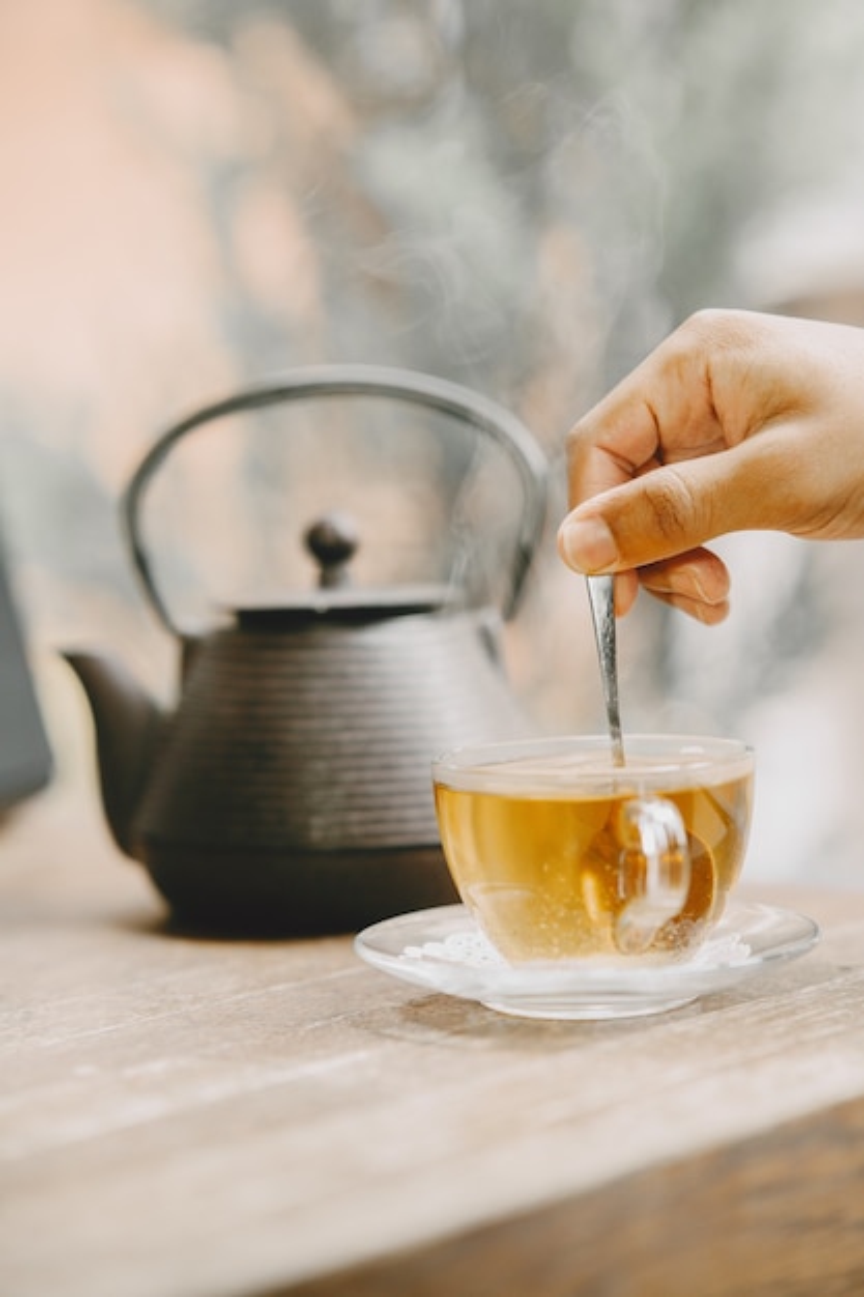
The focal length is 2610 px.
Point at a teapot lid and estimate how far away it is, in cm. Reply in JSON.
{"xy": [338, 587], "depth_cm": 95.7}
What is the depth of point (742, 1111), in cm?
68.3
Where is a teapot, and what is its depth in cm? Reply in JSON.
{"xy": [307, 709], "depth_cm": 92.0}
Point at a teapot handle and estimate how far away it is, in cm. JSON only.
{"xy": [357, 386], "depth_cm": 95.9}
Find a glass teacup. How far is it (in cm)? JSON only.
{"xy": [595, 842], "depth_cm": 75.3}
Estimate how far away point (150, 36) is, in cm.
125.6
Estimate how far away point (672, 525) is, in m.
0.810
